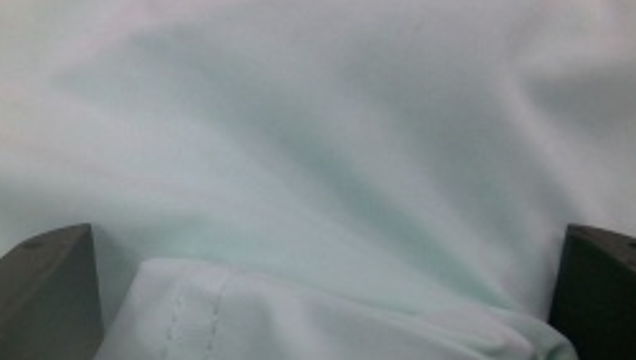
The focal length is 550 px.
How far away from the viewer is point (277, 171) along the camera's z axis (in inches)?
3.88

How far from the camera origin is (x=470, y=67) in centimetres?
10.6

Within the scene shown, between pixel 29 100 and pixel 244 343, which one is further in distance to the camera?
pixel 29 100

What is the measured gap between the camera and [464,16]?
0.111 metres

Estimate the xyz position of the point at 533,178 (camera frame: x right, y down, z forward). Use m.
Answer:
(0.037, 0.000, 0.100)

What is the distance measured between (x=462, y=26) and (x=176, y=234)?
0.067 m

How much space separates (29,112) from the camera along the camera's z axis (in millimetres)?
99

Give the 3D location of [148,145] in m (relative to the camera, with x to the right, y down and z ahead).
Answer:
(-0.031, -0.006, 0.097)

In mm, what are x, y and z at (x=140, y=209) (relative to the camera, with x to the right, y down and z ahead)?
(-29, 5, 88)

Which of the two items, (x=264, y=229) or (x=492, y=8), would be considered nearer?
(x=264, y=229)

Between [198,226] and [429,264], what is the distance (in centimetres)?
3.9

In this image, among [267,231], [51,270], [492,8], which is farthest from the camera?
[492,8]

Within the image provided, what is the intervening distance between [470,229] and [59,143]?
7.3 cm

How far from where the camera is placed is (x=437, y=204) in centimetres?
9.7

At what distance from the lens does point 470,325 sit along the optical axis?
0.273ft

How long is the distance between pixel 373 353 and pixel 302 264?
19 mm

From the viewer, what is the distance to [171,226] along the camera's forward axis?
0.089 meters

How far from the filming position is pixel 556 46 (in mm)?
112

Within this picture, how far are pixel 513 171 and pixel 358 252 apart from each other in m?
0.031

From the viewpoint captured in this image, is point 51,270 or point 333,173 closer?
point 51,270

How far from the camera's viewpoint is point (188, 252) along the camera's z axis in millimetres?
88

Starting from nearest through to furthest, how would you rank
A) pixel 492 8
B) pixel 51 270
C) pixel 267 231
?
pixel 51 270 → pixel 267 231 → pixel 492 8
